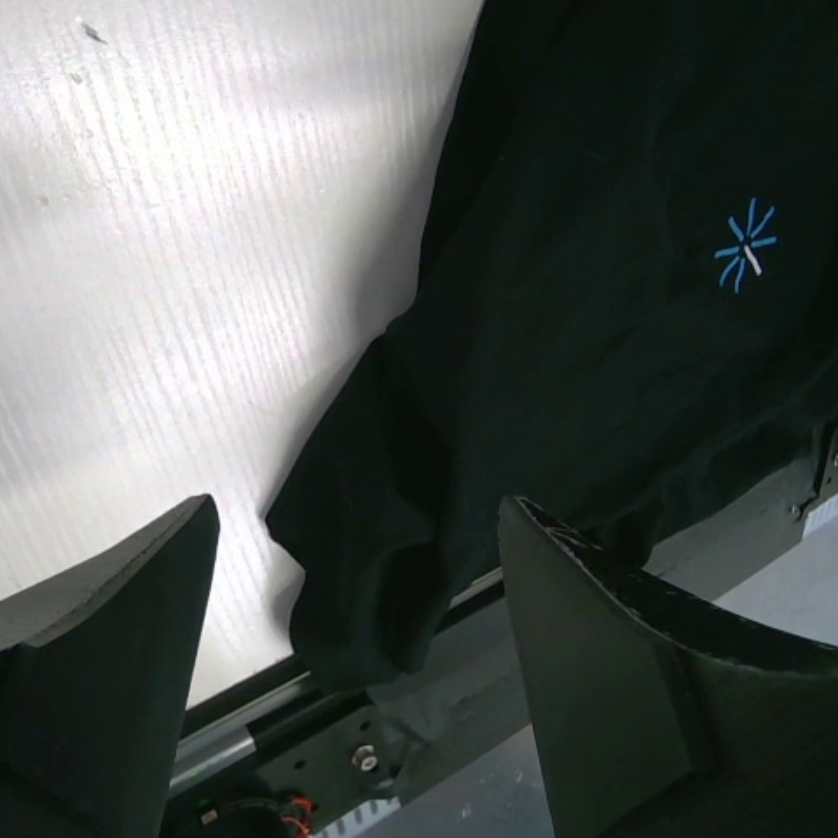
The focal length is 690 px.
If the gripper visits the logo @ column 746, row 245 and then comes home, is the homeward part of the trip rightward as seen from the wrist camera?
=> no
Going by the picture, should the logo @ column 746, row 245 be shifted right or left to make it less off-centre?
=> left
